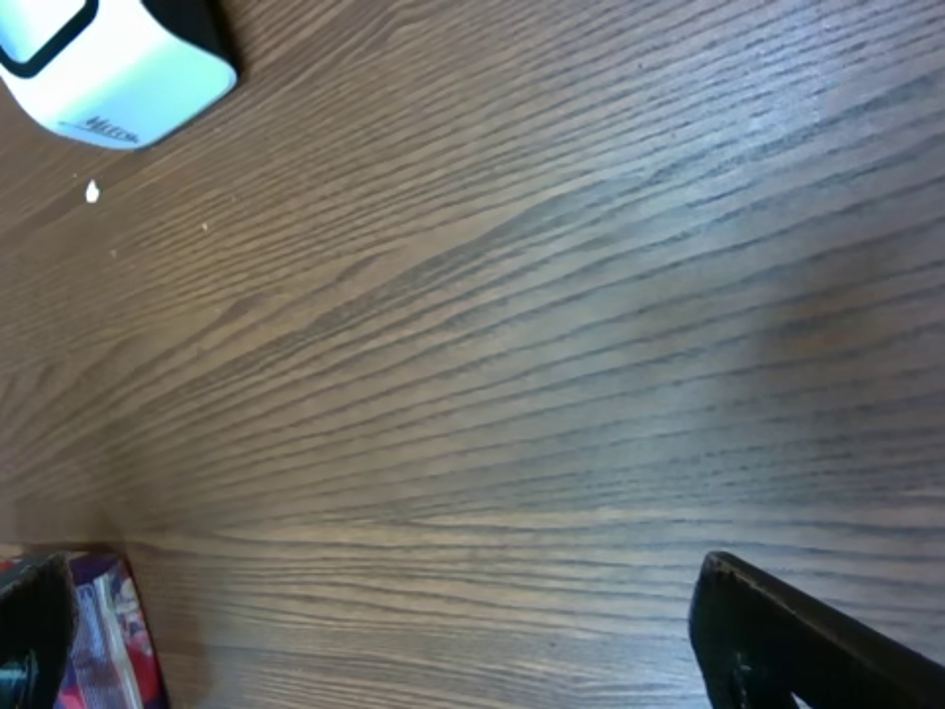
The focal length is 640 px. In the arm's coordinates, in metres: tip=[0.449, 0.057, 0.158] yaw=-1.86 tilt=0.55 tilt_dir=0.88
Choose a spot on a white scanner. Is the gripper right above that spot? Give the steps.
White scanner: pixel (113, 65)
Where the gripper would land: (603, 362)
Offset right in the image ≈ -0.192 m
Offset up in the image ≈ 0.111 m
Image right, in the arm's axes = (cos(yaw), sin(yaw)) = (cos(-1.86), sin(-1.86)) = (-0.285, -0.958)
Image up, in the arm's axes = (-sin(yaw), cos(yaw)) = (0.958, -0.285)
Move = offset right × image right + offset up × image up = -0.192 × (-0.285, -0.958) + 0.111 × (0.958, -0.285) = (0.161, 0.152) m
New position = tip + move = (0.449, 0.057) + (0.161, 0.152) = (0.610, 0.209) m
Distance to move = √(0.161² + 0.152²) = 0.221 m
Lined up (within 0.02 m)? 0.221 ≥ 0.02, so no
